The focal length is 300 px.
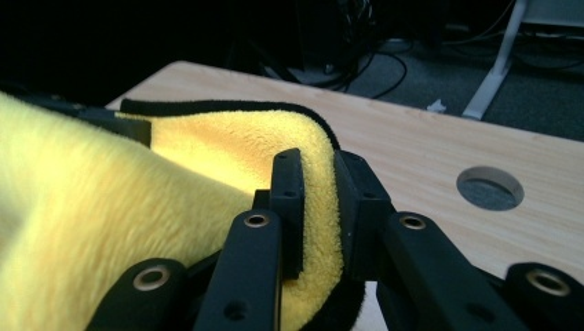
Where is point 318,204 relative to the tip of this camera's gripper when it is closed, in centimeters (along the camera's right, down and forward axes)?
(-0.1, 0.5, -2.5)

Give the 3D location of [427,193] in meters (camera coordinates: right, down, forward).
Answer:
(0.120, 0.025, 0.264)

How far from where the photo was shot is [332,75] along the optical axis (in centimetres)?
156.1

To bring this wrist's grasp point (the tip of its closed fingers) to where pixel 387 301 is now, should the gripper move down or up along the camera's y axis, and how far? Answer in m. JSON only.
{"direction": "down", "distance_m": 0.024}

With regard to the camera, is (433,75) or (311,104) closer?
(311,104)

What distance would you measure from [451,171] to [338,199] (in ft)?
0.755

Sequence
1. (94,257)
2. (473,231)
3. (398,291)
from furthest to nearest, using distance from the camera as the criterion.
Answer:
(473,231), (94,257), (398,291)

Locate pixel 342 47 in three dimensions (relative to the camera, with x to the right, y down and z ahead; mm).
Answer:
(252, -584, 1484)

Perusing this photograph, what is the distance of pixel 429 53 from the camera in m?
1.596

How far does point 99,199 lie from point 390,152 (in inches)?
10.62

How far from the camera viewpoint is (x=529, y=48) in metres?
1.444

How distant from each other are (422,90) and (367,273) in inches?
58.35

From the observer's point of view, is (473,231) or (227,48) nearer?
(473,231)

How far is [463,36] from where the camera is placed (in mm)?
1577

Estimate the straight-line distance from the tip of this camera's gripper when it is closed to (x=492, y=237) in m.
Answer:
0.189

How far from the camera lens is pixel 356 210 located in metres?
0.072

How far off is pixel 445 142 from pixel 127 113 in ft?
0.928

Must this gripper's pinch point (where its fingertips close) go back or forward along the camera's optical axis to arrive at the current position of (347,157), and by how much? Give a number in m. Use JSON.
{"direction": "back", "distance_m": 0.020}

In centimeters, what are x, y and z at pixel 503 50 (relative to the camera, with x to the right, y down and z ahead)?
(88.5, -48.0, 124.0)

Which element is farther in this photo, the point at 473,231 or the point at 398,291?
the point at 473,231

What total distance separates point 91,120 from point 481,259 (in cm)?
27.7

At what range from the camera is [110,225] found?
88 mm

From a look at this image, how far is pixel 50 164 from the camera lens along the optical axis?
9.9 cm

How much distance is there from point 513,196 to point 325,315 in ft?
0.795

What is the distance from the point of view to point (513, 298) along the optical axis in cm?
5.3

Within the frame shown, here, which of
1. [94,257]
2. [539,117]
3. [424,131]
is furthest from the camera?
[539,117]

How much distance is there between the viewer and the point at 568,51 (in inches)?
54.03
